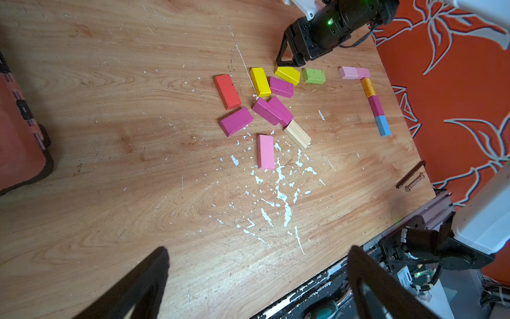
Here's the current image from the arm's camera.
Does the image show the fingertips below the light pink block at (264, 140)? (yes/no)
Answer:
Yes
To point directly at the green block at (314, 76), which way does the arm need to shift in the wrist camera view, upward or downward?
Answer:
Up
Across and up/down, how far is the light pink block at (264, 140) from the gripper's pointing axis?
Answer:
1.4 cm right and 4.3 cm down
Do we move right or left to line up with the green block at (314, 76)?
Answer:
Right
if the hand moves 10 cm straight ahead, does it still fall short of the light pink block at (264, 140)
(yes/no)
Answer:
Yes
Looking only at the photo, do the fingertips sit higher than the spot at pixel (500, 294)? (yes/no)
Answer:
Yes
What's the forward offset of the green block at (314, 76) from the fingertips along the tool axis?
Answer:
40.9 cm
